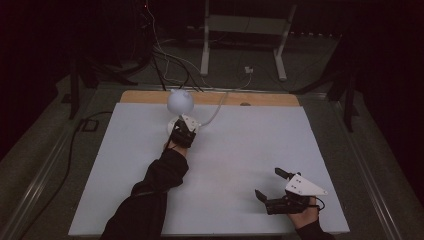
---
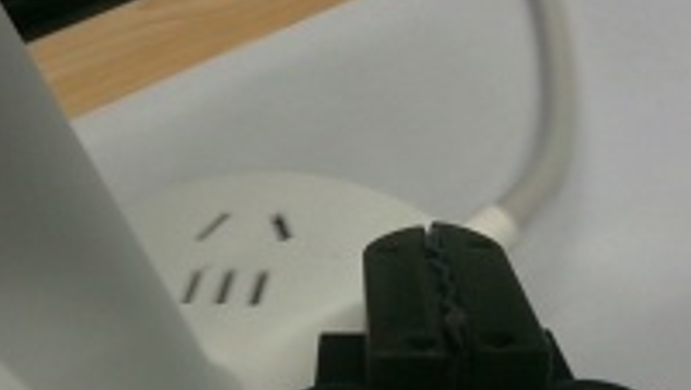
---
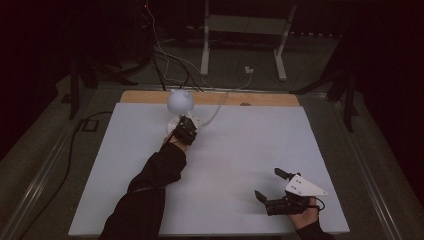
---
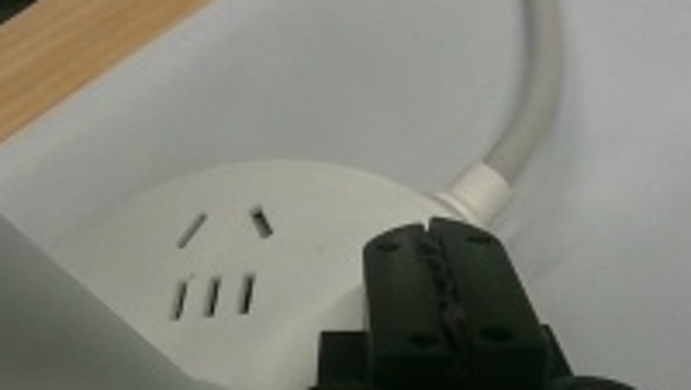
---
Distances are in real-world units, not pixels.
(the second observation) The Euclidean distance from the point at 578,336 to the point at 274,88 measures 11.6 cm.
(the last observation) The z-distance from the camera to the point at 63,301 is 7.8 cm.
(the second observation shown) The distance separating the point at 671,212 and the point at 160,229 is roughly 10.7 cm.
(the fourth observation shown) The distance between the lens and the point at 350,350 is 9.2 cm.
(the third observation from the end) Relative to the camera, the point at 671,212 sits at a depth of 16.0 cm.
